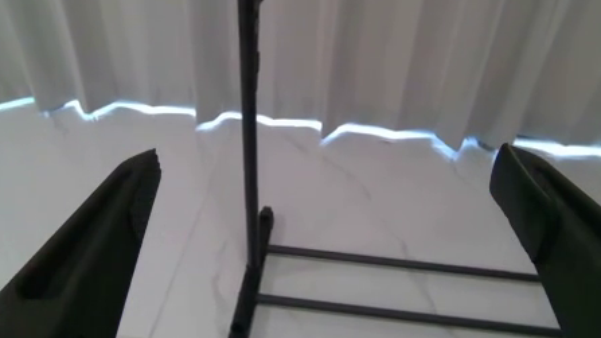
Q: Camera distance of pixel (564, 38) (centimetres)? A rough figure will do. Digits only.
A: 122
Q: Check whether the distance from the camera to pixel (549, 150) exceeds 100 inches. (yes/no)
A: No
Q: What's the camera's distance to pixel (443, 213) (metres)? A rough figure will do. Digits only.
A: 1.17
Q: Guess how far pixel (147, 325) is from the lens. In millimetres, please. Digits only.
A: 850
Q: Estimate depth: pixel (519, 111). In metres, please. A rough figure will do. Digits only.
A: 1.31
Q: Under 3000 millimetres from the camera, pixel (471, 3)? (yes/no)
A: Yes
